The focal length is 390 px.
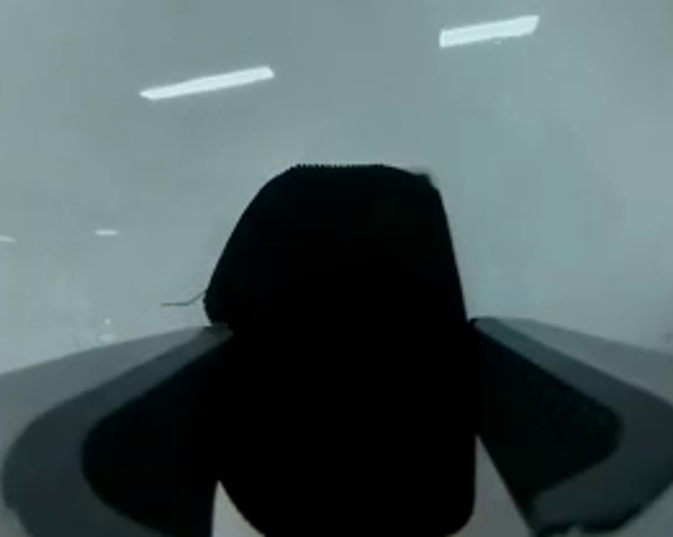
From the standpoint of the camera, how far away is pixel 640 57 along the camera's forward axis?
0.141 m

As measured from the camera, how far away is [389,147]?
0.139 metres

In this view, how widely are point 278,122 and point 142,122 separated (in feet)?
0.187

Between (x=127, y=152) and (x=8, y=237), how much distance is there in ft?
0.214

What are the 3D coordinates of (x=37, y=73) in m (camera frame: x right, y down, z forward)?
(-0.143, -0.079, 0.139)

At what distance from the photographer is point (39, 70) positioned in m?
0.139

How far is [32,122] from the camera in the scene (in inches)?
5.47

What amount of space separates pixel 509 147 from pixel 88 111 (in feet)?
0.578

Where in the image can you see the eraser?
(337, 360)

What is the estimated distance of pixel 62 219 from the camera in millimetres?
139

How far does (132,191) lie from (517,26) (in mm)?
181

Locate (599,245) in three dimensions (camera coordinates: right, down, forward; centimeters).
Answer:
(10.3, -0.3, 14.0)

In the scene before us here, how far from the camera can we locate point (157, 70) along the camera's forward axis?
0.457 feet

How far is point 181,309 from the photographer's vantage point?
0.140 meters

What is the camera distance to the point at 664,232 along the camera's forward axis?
14.0cm
